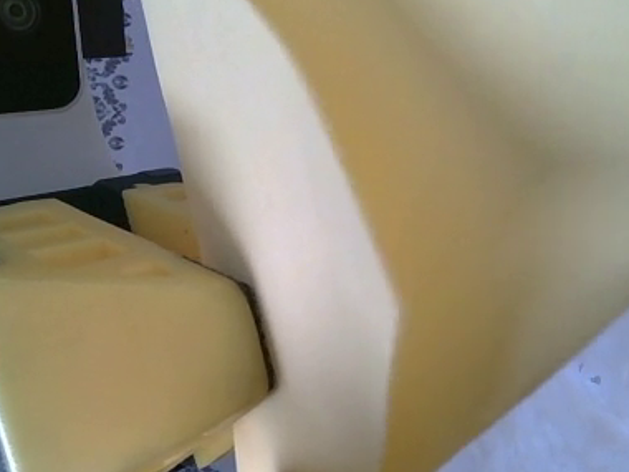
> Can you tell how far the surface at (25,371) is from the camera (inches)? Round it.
The surface at (25,371) sits about 3 in away.
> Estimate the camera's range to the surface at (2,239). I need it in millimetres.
It's about 97 mm away.
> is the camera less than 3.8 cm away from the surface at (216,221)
Nope.
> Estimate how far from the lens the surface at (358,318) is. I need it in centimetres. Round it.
That's 6 cm.
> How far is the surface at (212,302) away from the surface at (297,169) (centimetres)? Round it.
roughly 2 cm
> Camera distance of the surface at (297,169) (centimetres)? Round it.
The camera is 7 cm from the surface at (297,169).
